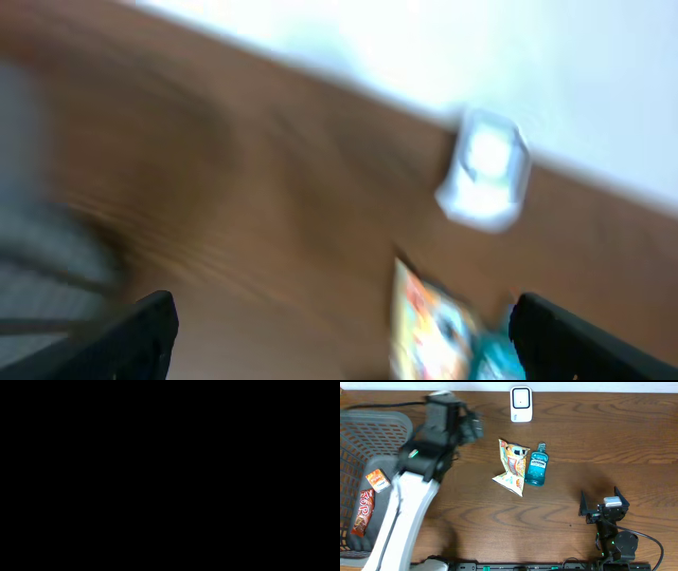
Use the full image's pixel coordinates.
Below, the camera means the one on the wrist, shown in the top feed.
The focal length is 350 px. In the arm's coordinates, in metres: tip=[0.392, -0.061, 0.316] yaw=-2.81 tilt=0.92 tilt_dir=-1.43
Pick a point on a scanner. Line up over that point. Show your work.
Scanner: at (486, 174)
Where the gripper would land: (269, 340)
Offset right in the image ≈ 0.251 m
Offset up in the image ≈ 0.199 m
Image right, in the arm's axes = (cos(yaw), sin(yaw)) = (cos(-2.81), sin(-2.81)) = (-0.946, -0.326)
Image up, in the arm's axes = (-sin(yaw), cos(yaw)) = (0.326, -0.946)
Move = offset right * image right + offset up * image up = 0.251 * (-0.946, -0.326) + 0.199 * (0.326, -0.946) = (-0.173, -0.270) m
New position = tip + move = (0.392, -0.061) + (-0.173, -0.270) = (0.219, -0.331) m
Length of the move = sqrt((-0.173)^2 + (-0.270)^2) = 0.321 m
Lined up before the move (within 0.02 m)? 0.321 >= 0.02, so no
